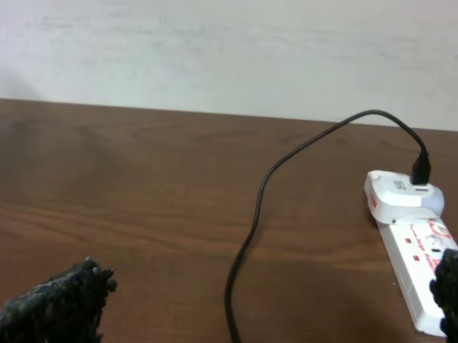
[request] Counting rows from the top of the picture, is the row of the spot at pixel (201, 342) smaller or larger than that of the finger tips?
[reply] The row number is larger for the spot at pixel (201, 342).
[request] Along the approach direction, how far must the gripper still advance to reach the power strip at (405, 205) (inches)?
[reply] Looks like 8.0 inches.
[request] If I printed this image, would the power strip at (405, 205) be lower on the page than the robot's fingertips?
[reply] No.
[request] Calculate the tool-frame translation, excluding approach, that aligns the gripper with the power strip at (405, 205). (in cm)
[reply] The gripper should go 13.8 centimeters right and 9.6 centimeters down.
